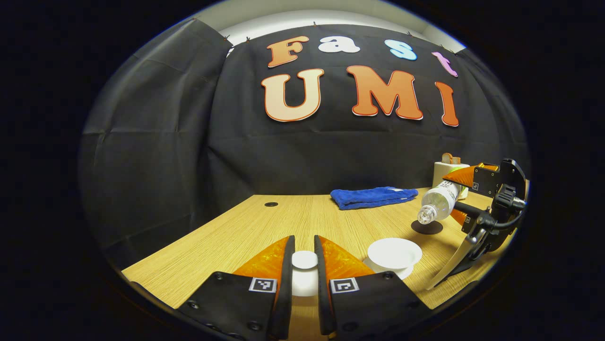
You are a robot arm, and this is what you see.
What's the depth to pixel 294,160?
0.729 m
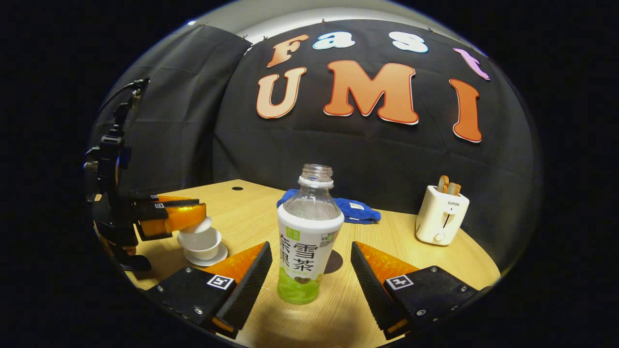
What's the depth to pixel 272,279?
0.172 m
